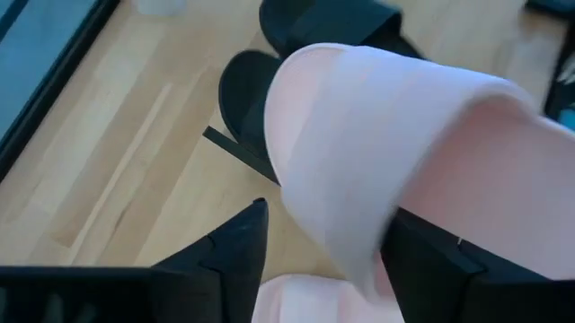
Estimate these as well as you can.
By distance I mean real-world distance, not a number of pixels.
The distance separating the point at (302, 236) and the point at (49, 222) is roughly 14.3 inches.
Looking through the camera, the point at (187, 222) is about 16.5 inches away.
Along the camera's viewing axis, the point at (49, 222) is 16.3 inches out.
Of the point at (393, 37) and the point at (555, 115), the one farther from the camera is the point at (555, 115).
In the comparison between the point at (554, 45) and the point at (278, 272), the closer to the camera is the point at (278, 272).
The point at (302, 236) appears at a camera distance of 16.4 inches.
